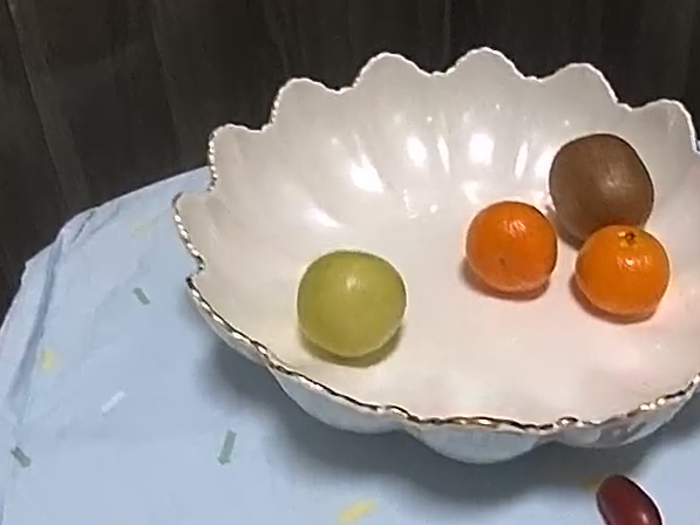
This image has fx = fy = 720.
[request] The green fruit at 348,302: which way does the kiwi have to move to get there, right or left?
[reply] Left.
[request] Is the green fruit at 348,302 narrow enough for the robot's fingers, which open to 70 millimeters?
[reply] Yes.
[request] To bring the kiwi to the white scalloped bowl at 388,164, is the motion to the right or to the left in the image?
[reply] Left.
